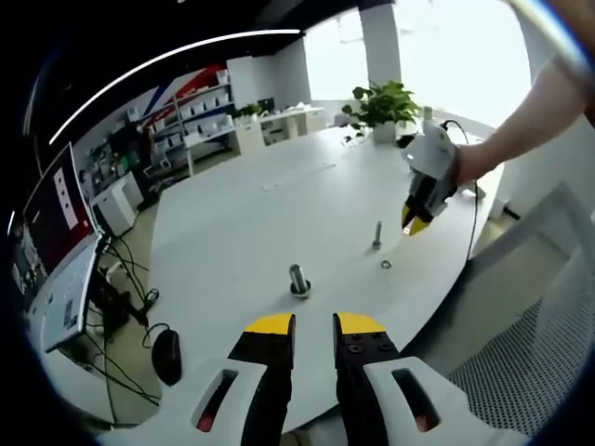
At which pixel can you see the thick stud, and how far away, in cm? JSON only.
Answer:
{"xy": [300, 279], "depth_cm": 30.2}

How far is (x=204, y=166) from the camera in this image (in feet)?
12.473

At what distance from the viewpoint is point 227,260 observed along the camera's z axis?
16.39 inches

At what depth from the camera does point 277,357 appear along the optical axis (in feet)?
0.220

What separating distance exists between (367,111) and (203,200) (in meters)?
0.914

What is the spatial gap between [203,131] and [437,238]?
560.0 centimetres

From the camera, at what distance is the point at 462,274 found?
29.5cm

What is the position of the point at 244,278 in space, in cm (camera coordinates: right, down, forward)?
(-13.0, 10.4, 37.2)

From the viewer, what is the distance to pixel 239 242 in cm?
45.9

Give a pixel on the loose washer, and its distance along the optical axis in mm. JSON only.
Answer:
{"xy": [386, 265], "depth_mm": 352}

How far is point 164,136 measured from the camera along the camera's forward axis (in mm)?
3757

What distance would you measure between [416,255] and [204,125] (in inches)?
220.96

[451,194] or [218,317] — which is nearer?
[451,194]

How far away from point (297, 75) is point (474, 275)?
5259mm

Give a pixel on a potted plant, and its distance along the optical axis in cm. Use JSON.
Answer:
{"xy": [381, 107], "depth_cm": 81.4}

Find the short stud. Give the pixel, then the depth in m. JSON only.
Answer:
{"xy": [376, 234], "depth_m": 0.370}

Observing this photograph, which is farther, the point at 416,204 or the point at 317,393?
the point at 416,204

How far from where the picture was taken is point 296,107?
3.278 metres

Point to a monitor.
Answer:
(56, 214)

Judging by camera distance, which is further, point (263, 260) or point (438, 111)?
point (438, 111)

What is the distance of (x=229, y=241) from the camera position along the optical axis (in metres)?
0.469

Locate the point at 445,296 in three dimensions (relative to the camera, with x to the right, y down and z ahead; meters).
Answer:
(0.241, 0.124, 0.272)

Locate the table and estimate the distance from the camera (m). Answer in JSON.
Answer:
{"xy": [242, 214], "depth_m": 0.560}
